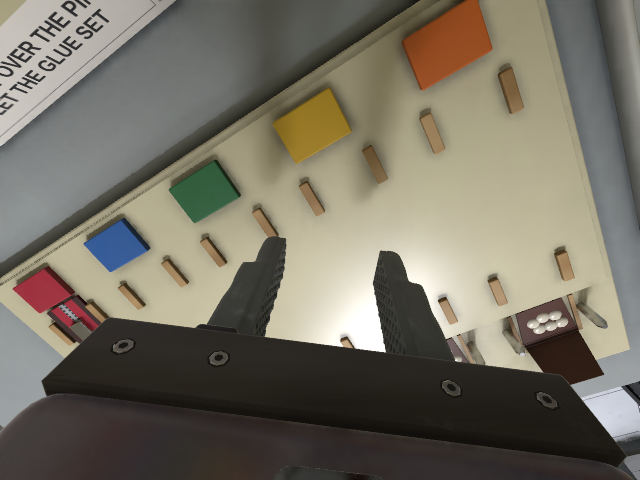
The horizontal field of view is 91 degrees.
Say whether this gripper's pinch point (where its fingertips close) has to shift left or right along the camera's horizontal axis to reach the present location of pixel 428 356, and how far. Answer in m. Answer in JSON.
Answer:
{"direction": "right", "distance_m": 0.026}

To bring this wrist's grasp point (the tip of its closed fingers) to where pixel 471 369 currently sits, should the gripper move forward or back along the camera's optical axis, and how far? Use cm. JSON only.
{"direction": "back", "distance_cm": 9.0}

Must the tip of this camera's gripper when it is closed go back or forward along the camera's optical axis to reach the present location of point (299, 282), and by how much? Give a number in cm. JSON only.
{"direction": "forward", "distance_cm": 5.4}

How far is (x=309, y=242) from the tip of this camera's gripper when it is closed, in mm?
44

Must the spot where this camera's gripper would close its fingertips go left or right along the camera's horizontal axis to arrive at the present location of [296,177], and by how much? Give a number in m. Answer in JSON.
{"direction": "left", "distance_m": 0.020}

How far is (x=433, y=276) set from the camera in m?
0.210

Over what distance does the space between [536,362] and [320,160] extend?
20.6 centimetres

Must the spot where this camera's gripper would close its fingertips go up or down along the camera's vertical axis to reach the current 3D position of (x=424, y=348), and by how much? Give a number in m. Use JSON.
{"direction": "down", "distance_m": 0.022}

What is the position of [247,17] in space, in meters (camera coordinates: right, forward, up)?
(-0.038, 0.167, 0.118)

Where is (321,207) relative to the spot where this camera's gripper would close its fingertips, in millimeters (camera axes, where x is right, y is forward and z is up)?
(-5, 27, 30)

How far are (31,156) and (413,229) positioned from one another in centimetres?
25.2

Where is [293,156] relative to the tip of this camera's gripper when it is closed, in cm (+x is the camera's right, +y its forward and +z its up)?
(-2.0, 1.4, 5.8)

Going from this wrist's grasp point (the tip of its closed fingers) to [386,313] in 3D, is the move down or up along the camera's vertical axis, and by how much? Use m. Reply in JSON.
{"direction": "down", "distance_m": 0.019}

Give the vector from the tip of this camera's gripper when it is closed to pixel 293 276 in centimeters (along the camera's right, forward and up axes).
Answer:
(-2.4, 5.3, -1.4)

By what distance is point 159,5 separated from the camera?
160 millimetres

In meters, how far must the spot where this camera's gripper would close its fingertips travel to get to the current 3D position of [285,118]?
0.080

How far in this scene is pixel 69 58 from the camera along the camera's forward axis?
16.6cm

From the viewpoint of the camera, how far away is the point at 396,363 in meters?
0.073

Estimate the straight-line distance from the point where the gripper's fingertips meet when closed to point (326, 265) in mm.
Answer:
48

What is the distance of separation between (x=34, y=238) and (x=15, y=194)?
0.110 ft
